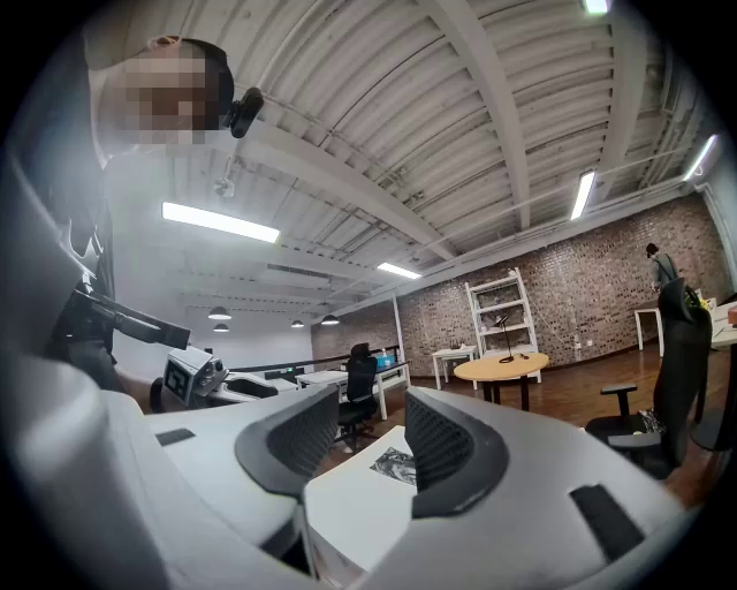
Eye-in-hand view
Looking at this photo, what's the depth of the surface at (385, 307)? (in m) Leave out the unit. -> 5.338
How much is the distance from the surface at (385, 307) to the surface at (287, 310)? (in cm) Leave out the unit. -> 369.9
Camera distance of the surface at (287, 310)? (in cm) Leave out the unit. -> 615.9
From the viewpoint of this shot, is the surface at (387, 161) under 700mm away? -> No.
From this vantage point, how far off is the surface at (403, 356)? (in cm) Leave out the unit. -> 465.7
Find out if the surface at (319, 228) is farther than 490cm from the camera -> No.
